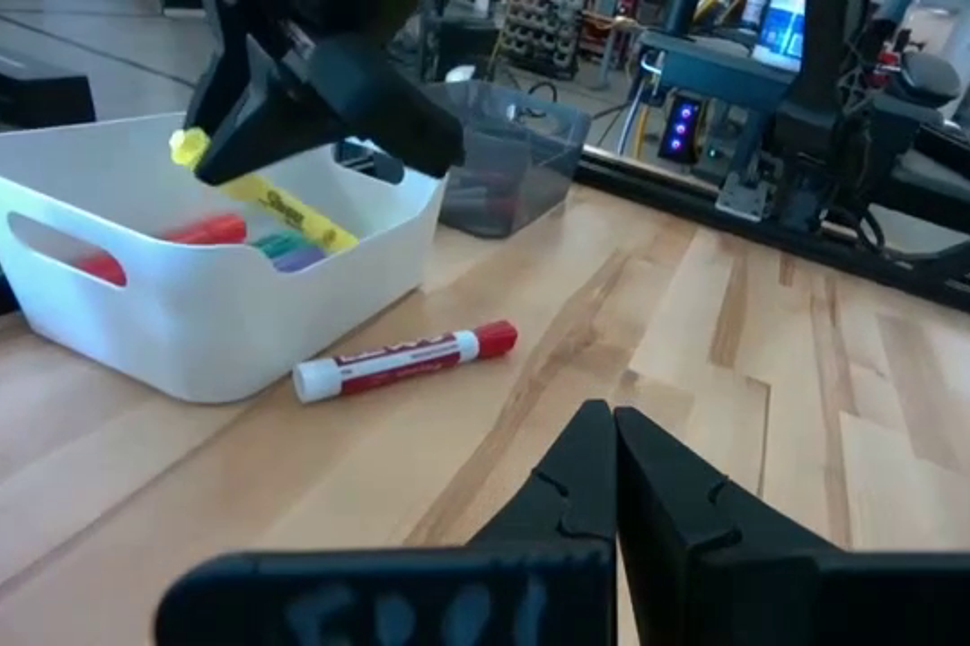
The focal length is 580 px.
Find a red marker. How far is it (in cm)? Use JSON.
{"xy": [338, 375], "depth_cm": 26.6}
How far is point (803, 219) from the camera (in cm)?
60.5
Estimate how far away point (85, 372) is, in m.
0.25
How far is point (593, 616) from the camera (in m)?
0.04
